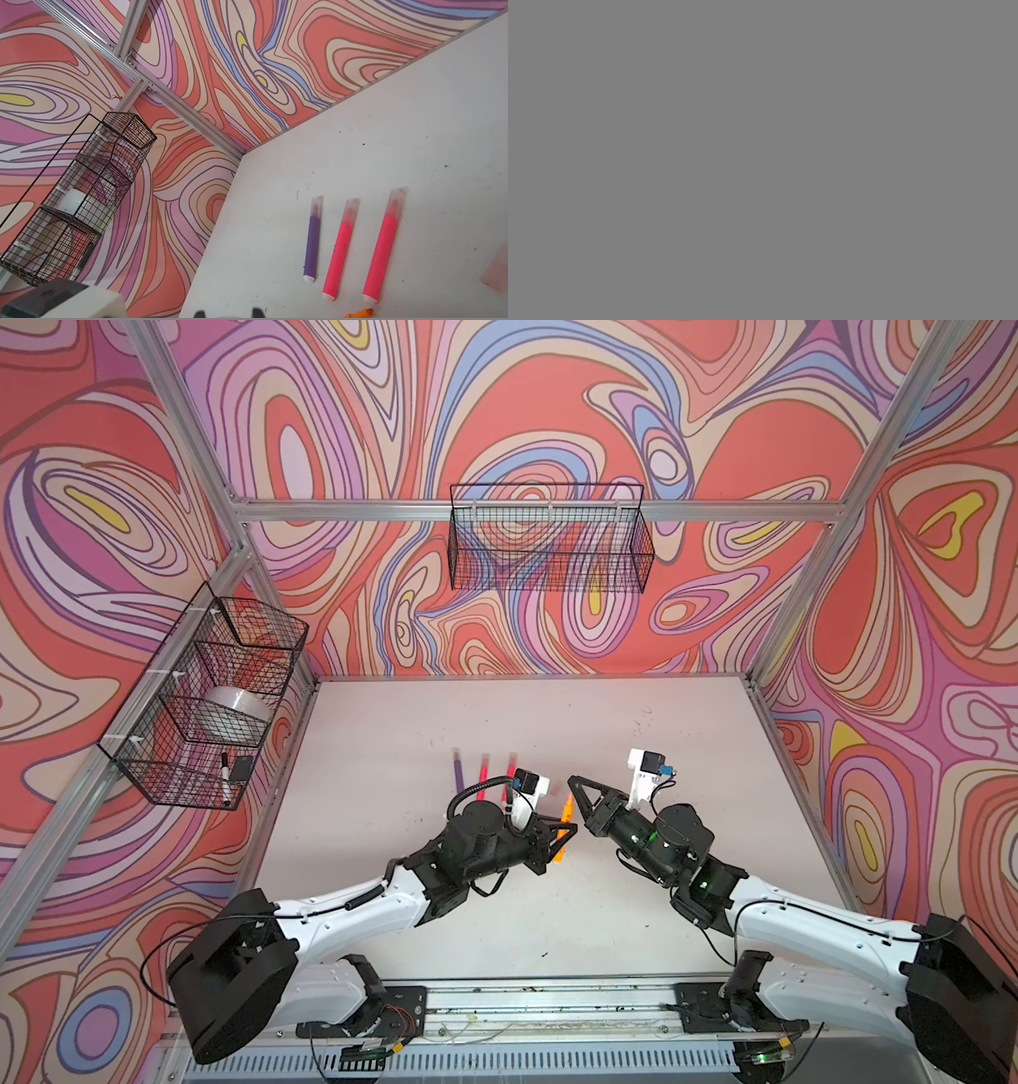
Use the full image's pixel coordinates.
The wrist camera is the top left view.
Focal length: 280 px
Prompt: Out of the surface at 234,107 and the capped purple marker pen at 313,247, which is closer in?
Response: The capped purple marker pen at 313,247

Prompt: Could you estimate how far the surface at 141,31 is from the camera in mm? No need to be exact.
Response: 701 mm

Prompt: Which is at less depth: the surface at 195,226 or the surface at 223,297?
Response: The surface at 223,297

Prompt: Tell me how far into the scene the surface at 247,314 sits, measured from the camera. I need it in mm. No need to be exact.
Response: 455 mm

Prompt: Can you tell if the surface at 278,245 is closer to the camera than the surface at 320,306? (Y/N)
Response: N

Prompt: Length of the straight line joining the surface at 195,226 and the capped purple marker pen at 313,247 in mm? No need to be exact.
Response: 451 mm

